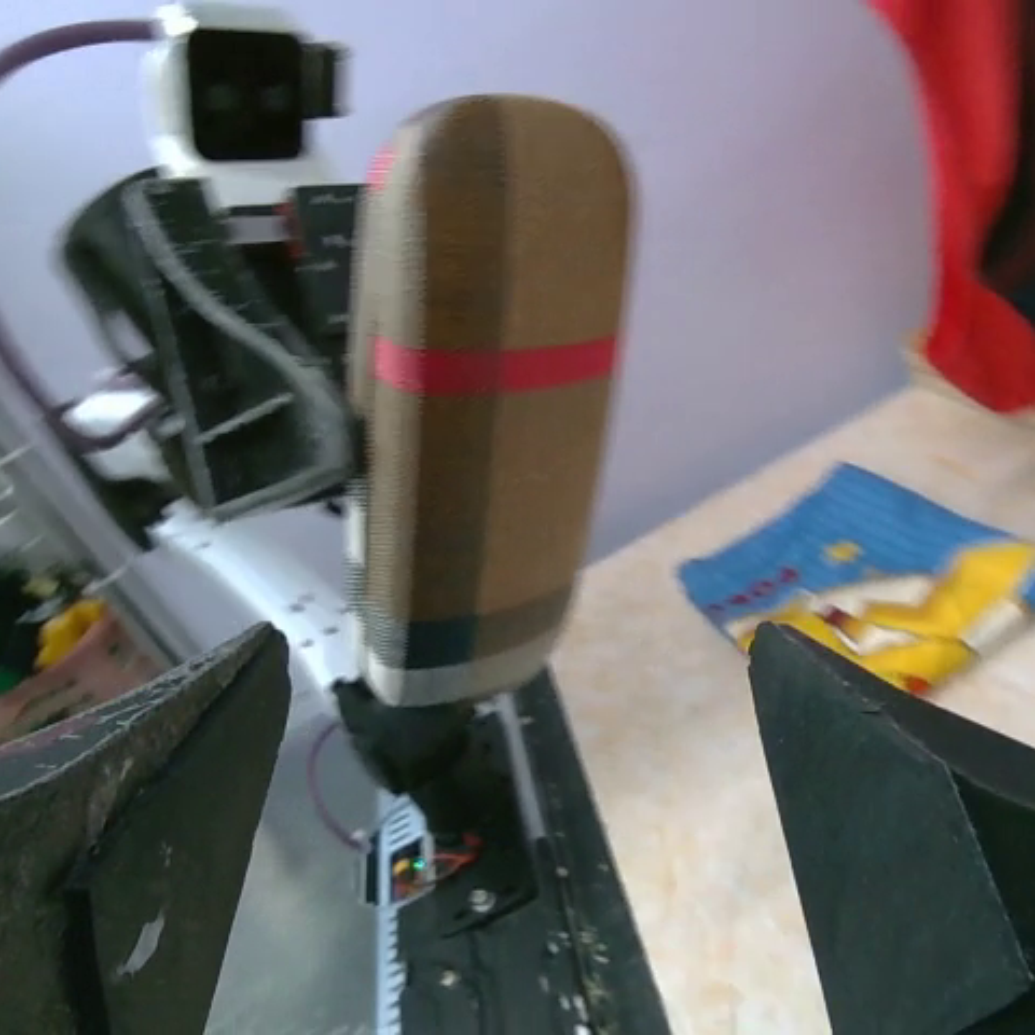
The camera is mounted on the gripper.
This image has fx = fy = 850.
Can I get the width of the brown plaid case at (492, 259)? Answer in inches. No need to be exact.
It's about 2in across.

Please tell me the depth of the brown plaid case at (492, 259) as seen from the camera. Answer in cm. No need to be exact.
Depth: 17cm.

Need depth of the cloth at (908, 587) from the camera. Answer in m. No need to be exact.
Roughly 0.58m.

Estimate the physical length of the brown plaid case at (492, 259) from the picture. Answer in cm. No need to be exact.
14cm, roughly.

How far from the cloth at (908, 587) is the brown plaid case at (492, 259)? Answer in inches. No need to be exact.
It comes to 19in.

